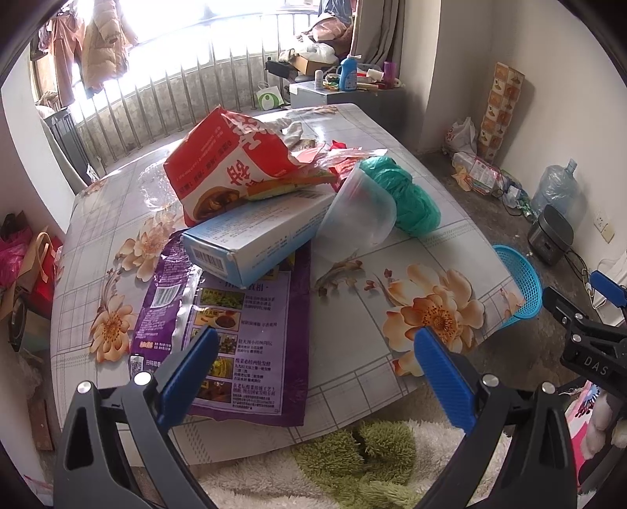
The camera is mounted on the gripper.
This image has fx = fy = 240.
Input: distance camera the point at (205,96)
(in meters)
Output: Its depth is about 1.637 meters.
Input: How far back from the lens is the point at (196,112) in meters?
Output: It's 1.719 meters away.
Input: Is the point at (321,359) less than 0.074 meters away from where the picture was taken? Answer yes or no.
Output: no
Input: What is the depth value of the point at (427,248) in meters?
Output: About 0.250 meters.
Input: Can you tell me whether the point at (350,201) or the point at (479,151) is closer to the camera?
Output: The point at (350,201) is closest.
Input: Judging from the image, how far is the point at (464,326) from the point at (479,151) in meters?
Output: Somewhere around 1.612 meters.
Input: Depth estimate for the point at (464,326), please. (in meters)
Output: Approximately 0.193 meters.
Input: For the log: distance between the point at (350,201) and the point at (427,248) in meters?
Output: Approximately 0.114 meters.
